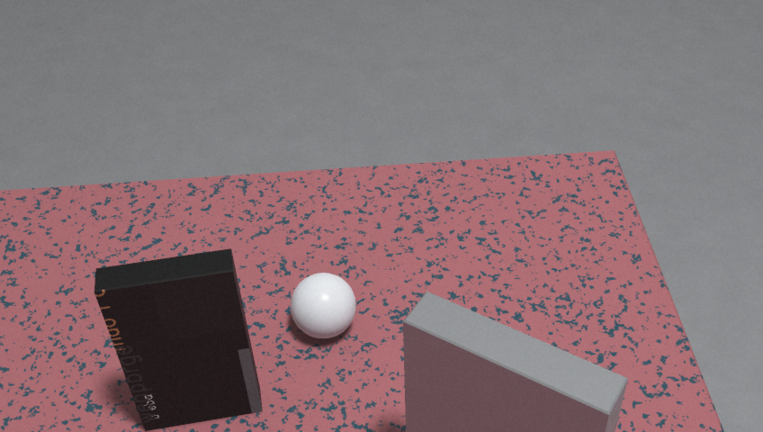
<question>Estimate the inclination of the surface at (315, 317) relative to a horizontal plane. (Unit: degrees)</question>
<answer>Approximately 62 degrees</answer>
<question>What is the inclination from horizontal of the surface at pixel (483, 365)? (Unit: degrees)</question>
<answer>Approximately 90 degrees</answer>
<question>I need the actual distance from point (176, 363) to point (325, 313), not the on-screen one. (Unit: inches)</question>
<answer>Approximately 4 inches</answer>
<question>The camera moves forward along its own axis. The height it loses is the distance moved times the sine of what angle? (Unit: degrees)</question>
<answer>Approximately 43 degrees</answer>
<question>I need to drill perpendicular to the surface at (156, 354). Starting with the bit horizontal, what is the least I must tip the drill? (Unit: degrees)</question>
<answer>Approximately 0 degrees</answer>
